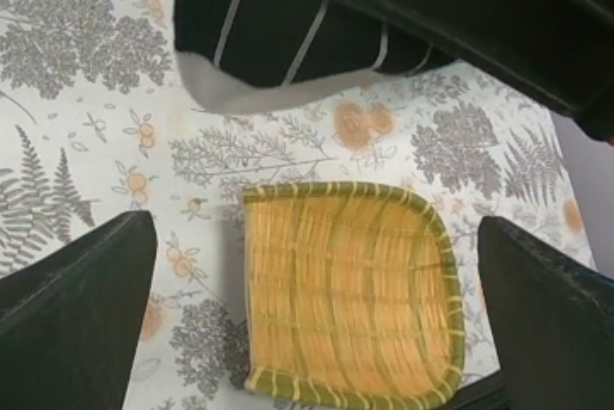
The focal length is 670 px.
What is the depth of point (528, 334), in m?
0.11
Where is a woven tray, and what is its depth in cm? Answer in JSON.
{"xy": [354, 293], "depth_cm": 50.5}
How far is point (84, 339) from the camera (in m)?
0.11
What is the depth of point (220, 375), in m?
0.42
